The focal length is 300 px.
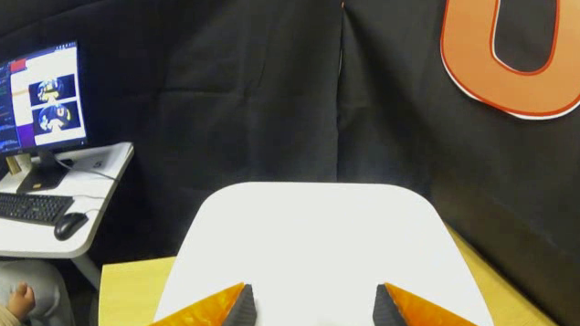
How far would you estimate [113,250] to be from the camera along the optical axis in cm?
79.7

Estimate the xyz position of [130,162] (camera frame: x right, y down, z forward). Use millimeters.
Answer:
(-523, -10, 854)

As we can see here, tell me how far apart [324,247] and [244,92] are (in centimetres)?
60.2

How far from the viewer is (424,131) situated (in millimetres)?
490

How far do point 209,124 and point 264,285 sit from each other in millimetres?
678

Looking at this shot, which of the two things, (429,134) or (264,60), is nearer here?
(429,134)

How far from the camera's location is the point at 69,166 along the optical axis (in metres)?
0.766

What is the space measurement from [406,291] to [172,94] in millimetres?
777

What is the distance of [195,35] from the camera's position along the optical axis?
641 mm

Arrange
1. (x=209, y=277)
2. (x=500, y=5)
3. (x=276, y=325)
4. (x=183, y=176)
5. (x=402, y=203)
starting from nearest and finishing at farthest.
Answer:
(x=276, y=325)
(x=209, y=277)
(x=402, y=203)
(x=500, y=5)
(x=183, y=176)

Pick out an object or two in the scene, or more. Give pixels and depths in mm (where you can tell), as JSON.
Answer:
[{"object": "small white desk", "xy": [54, 247]}, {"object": "white lid", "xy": [315, 232], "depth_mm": 211}, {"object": "monitor", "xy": [25, 99]}]

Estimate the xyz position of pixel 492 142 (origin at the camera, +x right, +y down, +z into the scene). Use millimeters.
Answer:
(304, -39, 365)

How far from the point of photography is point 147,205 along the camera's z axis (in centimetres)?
95.1

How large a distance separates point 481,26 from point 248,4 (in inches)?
19.84

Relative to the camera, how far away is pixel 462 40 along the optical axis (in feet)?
1.199

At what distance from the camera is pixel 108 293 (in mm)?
385

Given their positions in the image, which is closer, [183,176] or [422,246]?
[422,246]

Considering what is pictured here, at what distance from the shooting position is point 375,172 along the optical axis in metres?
0.681
